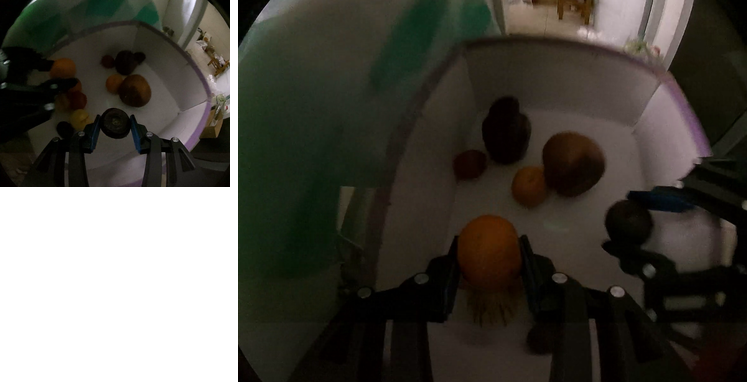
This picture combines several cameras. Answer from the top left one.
1. Find the depth of the big brown round fruit @ (x=135, y=91).
[A] 7 cm
[B] 16 cm
[B]
2. Find the depth of the smaller orange fruit @ (x=114, y=83).
[A] 19 cm
[B] 37 cm
[A]
3. Find the depth of the yellow fruit @ (x=79, y=118).
[A] 30 cm
[B] 16 cm
[C] 9 cm
[D] 5 cm
[B]
4. Find the depth of the surface at (x=119, y=31).
[A] 17 cm
[B] 8 cm
[A]
